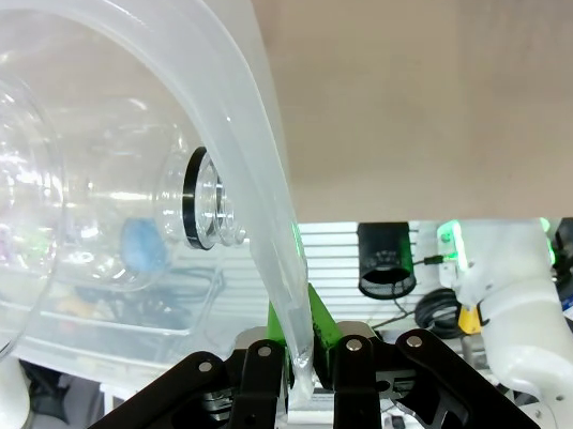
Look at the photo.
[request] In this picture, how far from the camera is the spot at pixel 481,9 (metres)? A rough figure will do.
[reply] Approx. 0.21 m.
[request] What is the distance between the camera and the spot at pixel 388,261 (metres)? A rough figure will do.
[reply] Approx. 0.50 m.
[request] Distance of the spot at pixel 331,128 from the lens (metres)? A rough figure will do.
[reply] Approx. 0.29 m.
